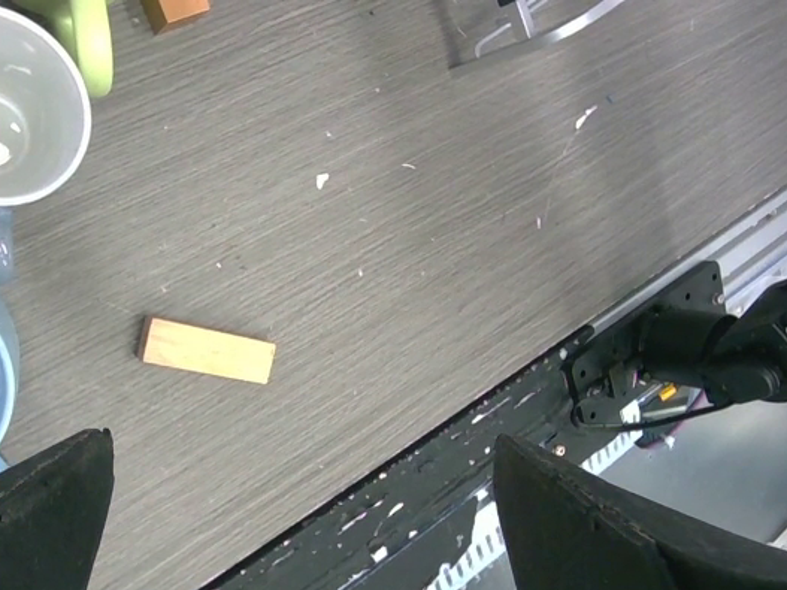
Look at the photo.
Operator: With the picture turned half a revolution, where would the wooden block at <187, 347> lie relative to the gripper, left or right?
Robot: right
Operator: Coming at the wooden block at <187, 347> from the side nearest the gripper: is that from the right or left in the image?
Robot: right
